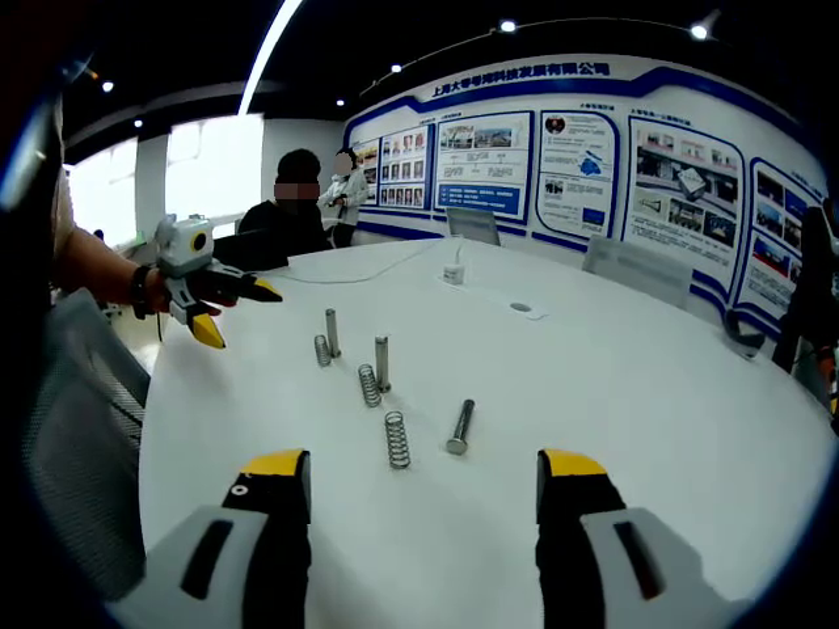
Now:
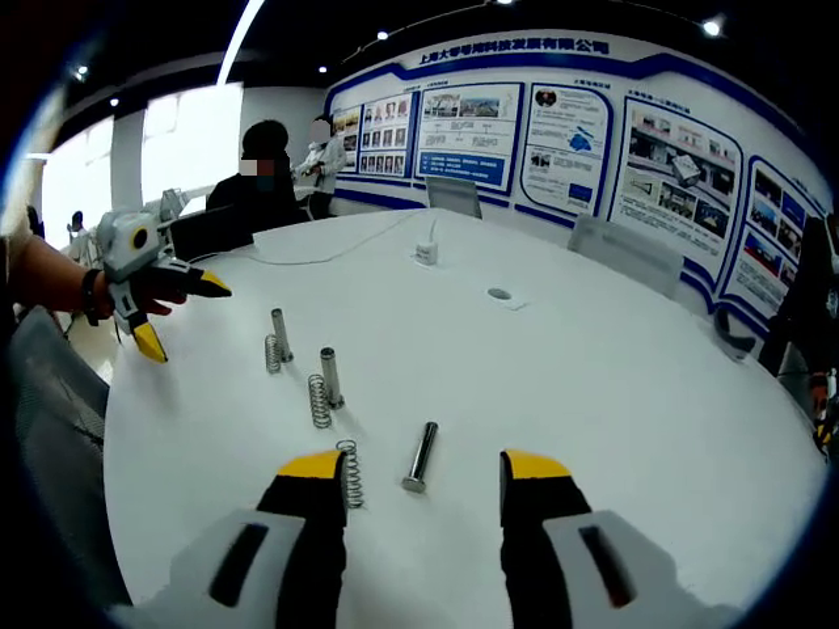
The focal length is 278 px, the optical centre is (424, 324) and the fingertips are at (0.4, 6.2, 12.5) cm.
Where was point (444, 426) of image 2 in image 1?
[479, 404]
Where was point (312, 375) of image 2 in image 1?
[362, 365]
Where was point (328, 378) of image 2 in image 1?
[380, 363]
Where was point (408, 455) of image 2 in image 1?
[449, 426]
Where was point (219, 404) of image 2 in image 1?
[271, 390]
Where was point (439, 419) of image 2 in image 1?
[475, 399]
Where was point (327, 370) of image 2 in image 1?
[380, 355]
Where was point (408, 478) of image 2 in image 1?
[452, 440]
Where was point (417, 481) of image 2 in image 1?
[461, 442]
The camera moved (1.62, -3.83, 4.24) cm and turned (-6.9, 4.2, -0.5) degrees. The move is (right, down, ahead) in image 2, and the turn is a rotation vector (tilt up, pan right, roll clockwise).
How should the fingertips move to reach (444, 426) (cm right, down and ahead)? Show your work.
In image 1: (479, 404)
Lens distortion: small
With the camera's turn undone = (479, 404) rotated by (6.9, -4.2, 0.5) degrees = (456, 368)
Disparity in y = 368 - 426 = -58 px
Pixels from centre = 368 - 324 = 44 px
Depth = (focal length * move down - pixels from centre * move ahead) / disparity = (278 * (-3.83) - 44 * 4.24) / (-58) = (-1064.74 - 186.56) / (-58) = -1251.3 / (-58) = 21.6 cm
Right of the camera: about 1.6 cm
Down from the camera: about 8.3 cm
From the fingertips = (right, down, depth) - fingertips = (1.6, 8.3, 21.6) - (0.4, 6.2, 12.5) = (1.2, 2.1, 9.1) cm
Between the fingers? no
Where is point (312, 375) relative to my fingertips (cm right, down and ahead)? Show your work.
In image 1: (362, 365)
Lens distortion: small
With the camera's turn undone = (362, 365) rotated by (6.9, -4.2, 0.5) degrees = (341, 331)
Disparity in y = 331 - 375 = -44 px
Pixels from centre = 331 - 324 = 7 px
Depth = (focal length * move down - pixels from centre * move ahead) / disparity = (278 * (-3.83) - 7 * 4.24) / (-44) = (-1064.74 - 29.68) / (-44) = -1094.42 / (-44) = 24.9 cm
Right of the camera: about -10.7 cm
Down from the camera: about 4.9 cm
From the fingertips = (right, down, depth) - fingertips = (-10.7, 4.9, 24.9) - (0.4, 6.2, 12.5) = (-11.1, -1.3, 12.4) cm
Between the fingers? no
